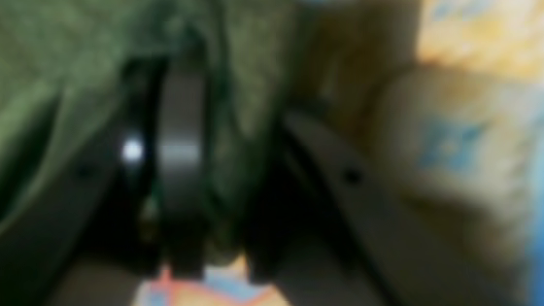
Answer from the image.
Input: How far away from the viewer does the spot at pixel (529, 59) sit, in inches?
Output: Maybe 3.7 in.
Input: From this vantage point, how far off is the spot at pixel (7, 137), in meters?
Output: It's 0.140 m away.
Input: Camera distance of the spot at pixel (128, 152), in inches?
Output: The spot at pixel (128, 152) sits about 3.4 in away.
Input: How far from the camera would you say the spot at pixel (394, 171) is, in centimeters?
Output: Maybe 11.0 cm.
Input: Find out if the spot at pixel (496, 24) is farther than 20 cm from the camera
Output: No
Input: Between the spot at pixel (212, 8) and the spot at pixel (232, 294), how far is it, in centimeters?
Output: ~7.3 cm
